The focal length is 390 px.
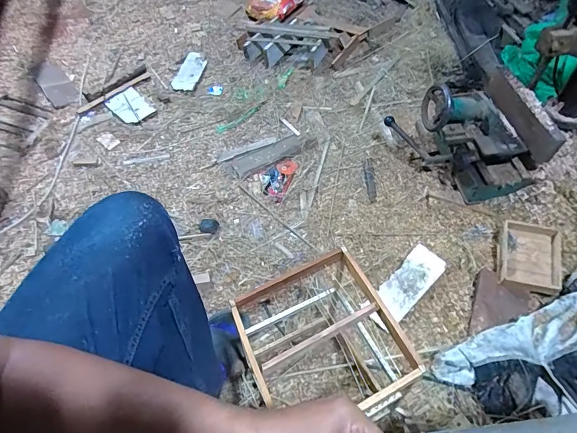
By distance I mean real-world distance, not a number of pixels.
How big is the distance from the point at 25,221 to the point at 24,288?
2.557 ft

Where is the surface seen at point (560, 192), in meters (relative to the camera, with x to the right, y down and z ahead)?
(0.669, -0.061, 0.967)

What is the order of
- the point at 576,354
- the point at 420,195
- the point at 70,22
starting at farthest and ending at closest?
1. the point at 70,22
2. the point at 420,195
3. the point at 576,354

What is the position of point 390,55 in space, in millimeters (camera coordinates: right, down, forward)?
(422, -672, 1579)

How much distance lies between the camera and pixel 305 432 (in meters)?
0.339

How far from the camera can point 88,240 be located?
0.495m

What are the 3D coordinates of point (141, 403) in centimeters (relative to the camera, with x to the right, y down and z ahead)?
(-12.8, 16.1, 34.4)

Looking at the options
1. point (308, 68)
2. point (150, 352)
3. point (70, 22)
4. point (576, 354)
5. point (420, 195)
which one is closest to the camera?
point (150, 352)

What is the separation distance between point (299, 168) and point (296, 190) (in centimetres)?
8.8

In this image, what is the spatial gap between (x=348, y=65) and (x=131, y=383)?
1.454 meters

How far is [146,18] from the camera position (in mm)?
1783

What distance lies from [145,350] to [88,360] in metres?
0.167

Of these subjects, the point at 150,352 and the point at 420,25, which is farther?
the point at 420,25

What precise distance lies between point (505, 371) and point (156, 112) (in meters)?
1.286

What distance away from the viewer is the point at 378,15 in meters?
1.816

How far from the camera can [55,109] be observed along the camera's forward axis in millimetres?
1394

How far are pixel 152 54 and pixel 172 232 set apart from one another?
1310mm

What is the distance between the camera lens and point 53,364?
0.346 metres

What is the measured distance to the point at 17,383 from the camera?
1.081ft

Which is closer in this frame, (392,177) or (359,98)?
(392,177)

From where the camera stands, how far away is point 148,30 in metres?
1.701

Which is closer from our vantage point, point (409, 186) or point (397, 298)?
point (397, 298)

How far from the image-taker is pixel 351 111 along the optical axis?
4.447 feet
